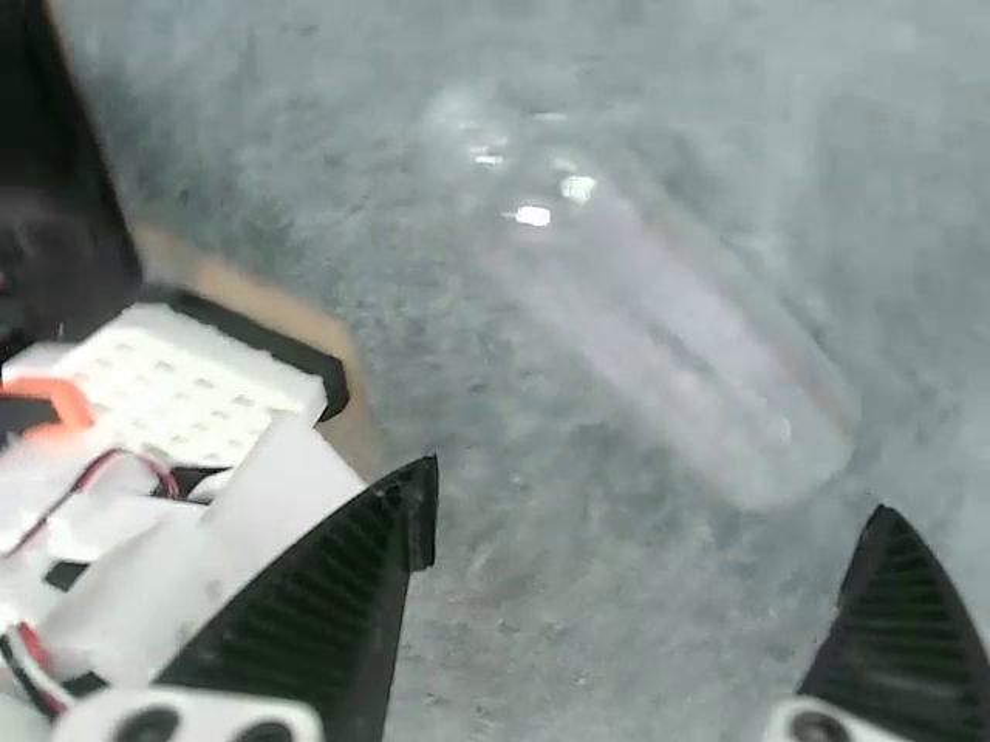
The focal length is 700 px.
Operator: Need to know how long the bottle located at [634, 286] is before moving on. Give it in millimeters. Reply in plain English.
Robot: Measured along its longest side, the bottle located at [634, 286] is about 147 millimeters.
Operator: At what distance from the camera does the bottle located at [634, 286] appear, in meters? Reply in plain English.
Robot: The range from the camera to the bottle located at [634, 286] is 0.177 meters.
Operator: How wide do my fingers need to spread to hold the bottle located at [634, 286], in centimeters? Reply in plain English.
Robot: The bottle located at [634, 286] is roughly 4.6 centimeters across.
